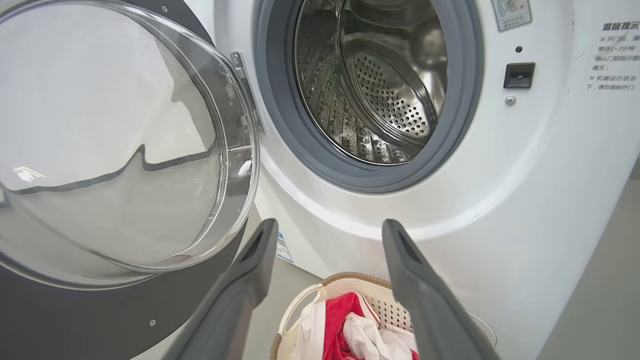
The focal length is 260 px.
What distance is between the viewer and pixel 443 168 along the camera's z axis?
13.06 inches

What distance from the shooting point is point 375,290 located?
484 mm

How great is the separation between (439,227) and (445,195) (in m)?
0.049

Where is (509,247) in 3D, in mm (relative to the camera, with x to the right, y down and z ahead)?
(227, 81, 307)

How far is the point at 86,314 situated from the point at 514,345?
550 mm

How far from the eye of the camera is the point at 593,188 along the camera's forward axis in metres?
0.227

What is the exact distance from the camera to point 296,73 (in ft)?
1.649

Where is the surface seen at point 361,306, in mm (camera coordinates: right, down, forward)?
(76, 232, 475)

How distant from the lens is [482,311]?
1.255 feet

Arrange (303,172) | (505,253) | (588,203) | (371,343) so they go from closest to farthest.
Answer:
(588,203)
(505,253)
(371,343)
(303,172)

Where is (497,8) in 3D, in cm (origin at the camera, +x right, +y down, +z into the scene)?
(15.7, -15.1, 22.4)

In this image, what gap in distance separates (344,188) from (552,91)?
30.6cm

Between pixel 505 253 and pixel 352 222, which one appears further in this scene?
pixel 352 222

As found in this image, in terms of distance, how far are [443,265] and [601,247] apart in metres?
0.181

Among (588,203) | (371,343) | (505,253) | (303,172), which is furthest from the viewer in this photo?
(303,172)

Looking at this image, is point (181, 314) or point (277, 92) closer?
point (181, 314)

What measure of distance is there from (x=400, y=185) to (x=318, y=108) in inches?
10.77

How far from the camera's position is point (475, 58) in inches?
9.95

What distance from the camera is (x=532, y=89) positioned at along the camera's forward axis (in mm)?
235

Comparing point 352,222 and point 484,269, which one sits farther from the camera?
point 352,222

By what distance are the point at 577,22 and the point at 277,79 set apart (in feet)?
1.323

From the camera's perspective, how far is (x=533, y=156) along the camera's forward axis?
250mm

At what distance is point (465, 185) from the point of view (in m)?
0.321
